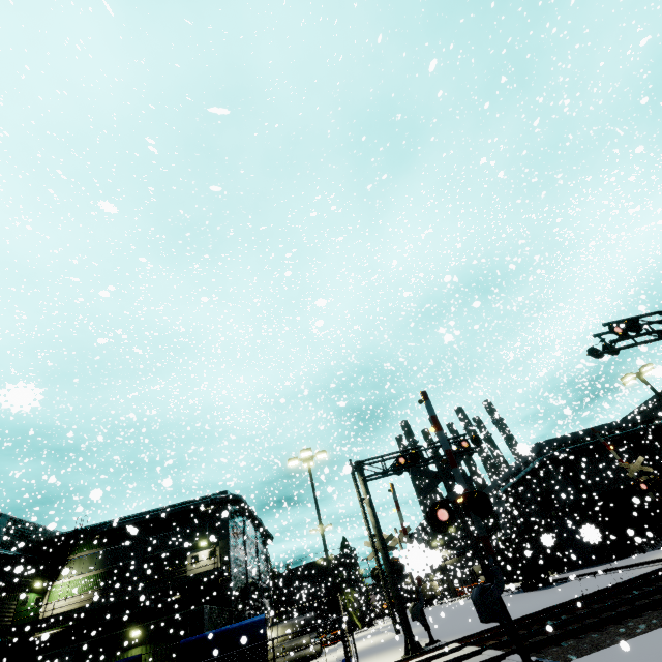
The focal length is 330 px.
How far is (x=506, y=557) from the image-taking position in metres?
33.3

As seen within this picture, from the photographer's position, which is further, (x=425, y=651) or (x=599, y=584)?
(x=599, y=584)

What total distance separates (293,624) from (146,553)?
19.2 m

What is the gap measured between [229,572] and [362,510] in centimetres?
1977

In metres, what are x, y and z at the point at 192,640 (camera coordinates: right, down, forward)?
(-6.48, 14.54, 15.53)

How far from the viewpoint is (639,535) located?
30031mm

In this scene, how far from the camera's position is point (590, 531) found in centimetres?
277

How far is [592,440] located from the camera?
1414 inches

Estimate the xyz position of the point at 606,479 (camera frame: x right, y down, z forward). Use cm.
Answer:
(2766, 1490, 3322)

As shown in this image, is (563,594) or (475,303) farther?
(563,594)

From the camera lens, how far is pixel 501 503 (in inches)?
1796

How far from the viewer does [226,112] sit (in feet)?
7.43

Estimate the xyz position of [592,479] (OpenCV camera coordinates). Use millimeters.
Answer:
(26236, 14911, 33250)

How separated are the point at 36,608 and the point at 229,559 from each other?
16099 millimetres

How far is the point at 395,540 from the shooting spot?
1914cm

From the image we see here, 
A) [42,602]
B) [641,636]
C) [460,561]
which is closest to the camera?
[641,636]

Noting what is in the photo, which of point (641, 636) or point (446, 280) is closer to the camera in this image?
point (446, 280)

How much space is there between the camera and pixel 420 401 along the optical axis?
1232 centimetres

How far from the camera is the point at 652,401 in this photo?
51.4 meters

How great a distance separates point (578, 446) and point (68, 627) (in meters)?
48.4

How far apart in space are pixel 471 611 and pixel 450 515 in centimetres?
2992

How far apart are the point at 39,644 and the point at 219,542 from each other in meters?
14.0

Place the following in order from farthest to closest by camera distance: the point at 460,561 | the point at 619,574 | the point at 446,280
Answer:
the point at 460,561, the point at 619,574, the point at 446,280
